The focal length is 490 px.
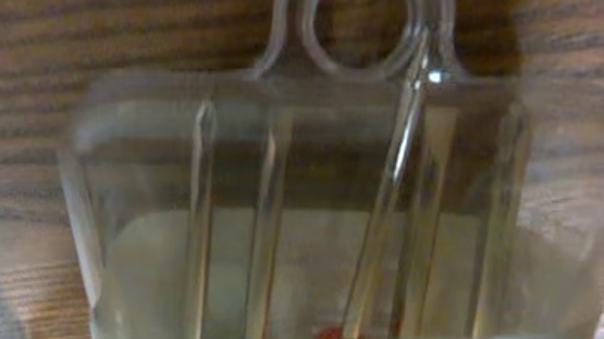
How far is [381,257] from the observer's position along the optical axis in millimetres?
85

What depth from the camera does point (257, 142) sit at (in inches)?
3.19

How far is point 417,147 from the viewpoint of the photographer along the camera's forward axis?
0.083 metres

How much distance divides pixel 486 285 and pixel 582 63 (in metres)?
0.041

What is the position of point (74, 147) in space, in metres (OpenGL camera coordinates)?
(-0.040, 0.004, -0.082)

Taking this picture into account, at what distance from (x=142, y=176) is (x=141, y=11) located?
0.090 feet

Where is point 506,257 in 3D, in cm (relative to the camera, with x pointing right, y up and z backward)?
(3.7, -1.6, -9.0)

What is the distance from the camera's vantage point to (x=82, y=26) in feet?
0.254

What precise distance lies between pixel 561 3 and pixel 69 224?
0.091 m

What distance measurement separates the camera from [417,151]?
0.083 metres

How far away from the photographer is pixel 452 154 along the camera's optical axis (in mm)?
85

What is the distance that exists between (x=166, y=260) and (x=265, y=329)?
0.070 feet

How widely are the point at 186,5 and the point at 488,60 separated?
0.050 m

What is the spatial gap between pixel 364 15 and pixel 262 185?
0.105 feet

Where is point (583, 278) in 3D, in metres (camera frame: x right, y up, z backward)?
(0.052, -0.020, -0.094)

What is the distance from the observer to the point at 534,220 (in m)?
0.090

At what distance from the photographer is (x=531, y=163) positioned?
0.086 metres

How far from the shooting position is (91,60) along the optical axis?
7.9 centimetres
